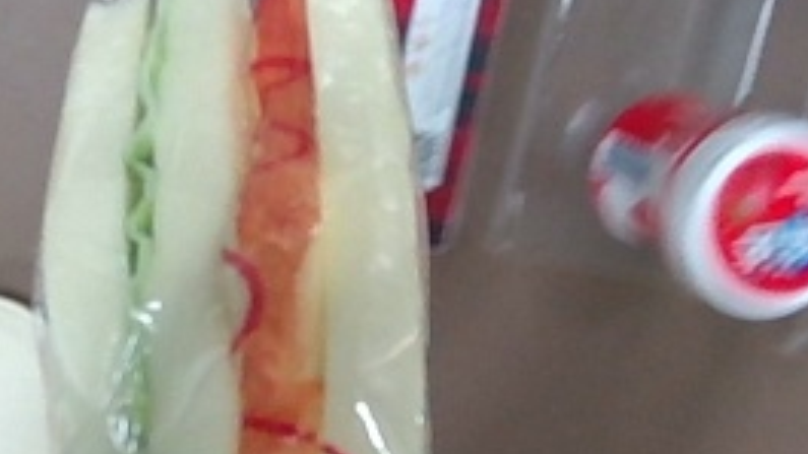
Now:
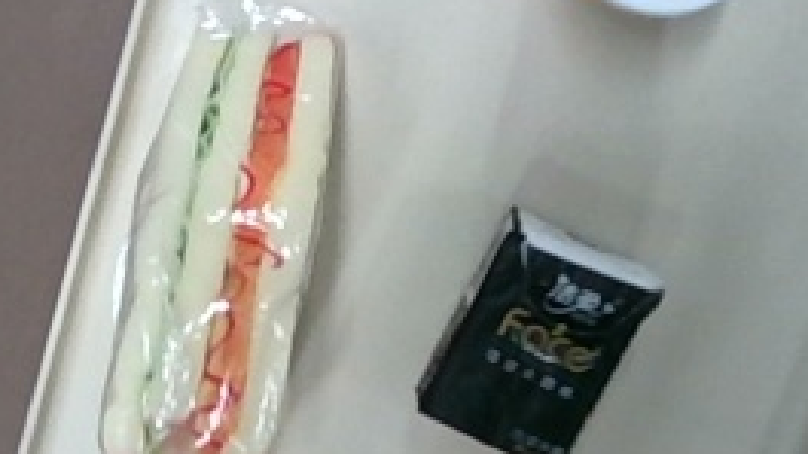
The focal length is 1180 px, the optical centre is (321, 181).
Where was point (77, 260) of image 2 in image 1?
out of view
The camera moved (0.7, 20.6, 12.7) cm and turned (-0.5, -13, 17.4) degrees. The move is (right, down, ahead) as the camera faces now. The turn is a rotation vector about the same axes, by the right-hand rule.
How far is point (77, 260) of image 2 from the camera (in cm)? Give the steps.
Same point in image 1: out of view, so can't triangulate
Estimated depth ≈ 39.5 cm
